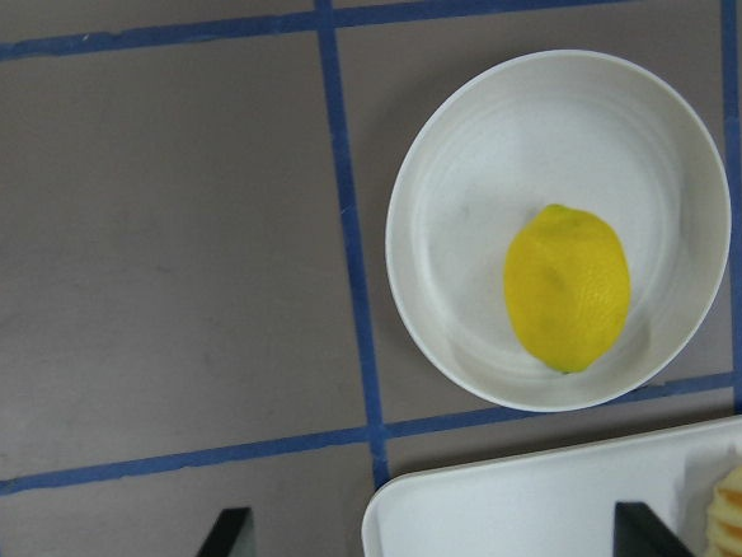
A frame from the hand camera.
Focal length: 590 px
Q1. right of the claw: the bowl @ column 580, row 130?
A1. yes

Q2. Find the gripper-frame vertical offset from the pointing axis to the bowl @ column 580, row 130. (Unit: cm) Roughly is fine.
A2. 14 centimeters up

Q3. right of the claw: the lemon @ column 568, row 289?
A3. yes

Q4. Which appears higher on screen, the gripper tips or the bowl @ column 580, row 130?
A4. the bowl @ column 580, row 130

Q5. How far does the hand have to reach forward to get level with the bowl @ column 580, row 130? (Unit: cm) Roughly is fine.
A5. 20 centimeters

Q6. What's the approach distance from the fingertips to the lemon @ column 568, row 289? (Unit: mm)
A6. 137 millimeters

